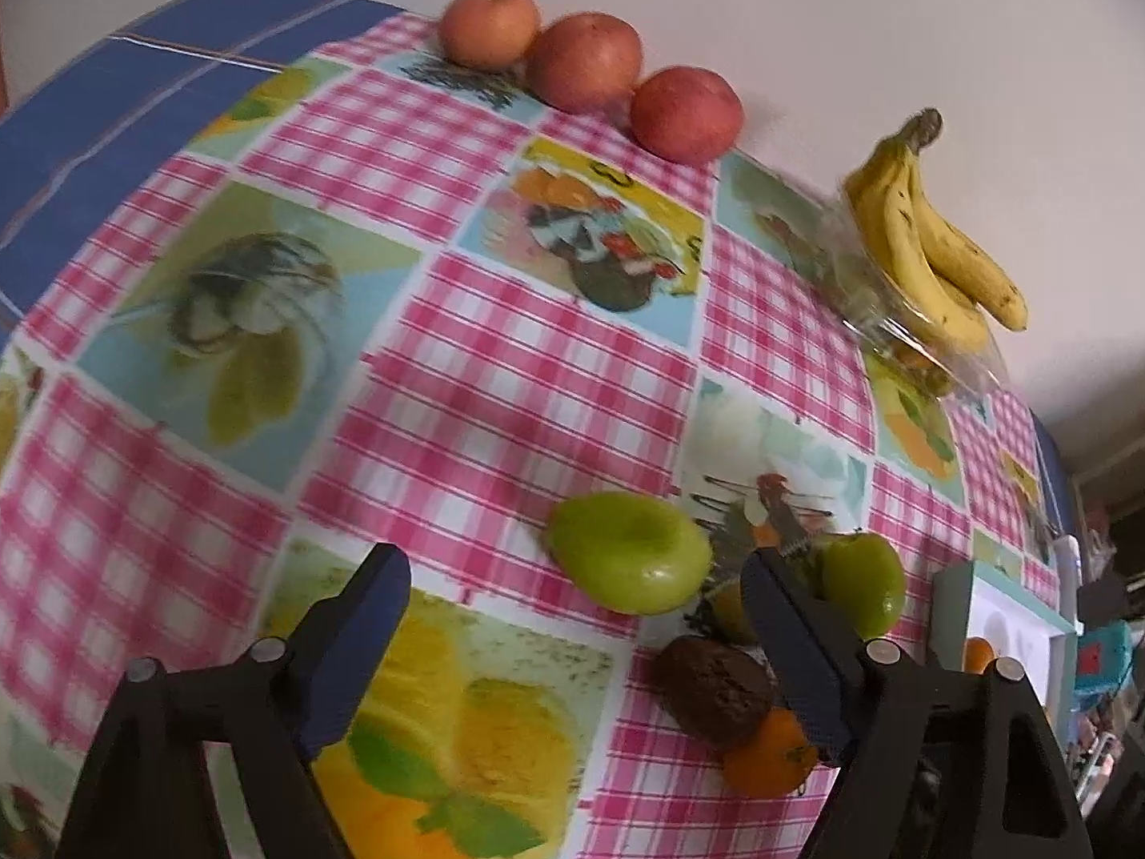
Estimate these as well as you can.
> The gripper's maximum opening is 2 inches. Is the green fruit at (628, 549) too wide to go between the fingers? (Y/N)
N
> The spot occupied by the green fruit at (628, 549) is where the orange at (774, 762) needs to end up; what move in the camera's left/right, up/down and forward/back directions gets it there? In inches, please. Use signs: + is right and up and forward.
(-2.1, 3.1, 0.5)
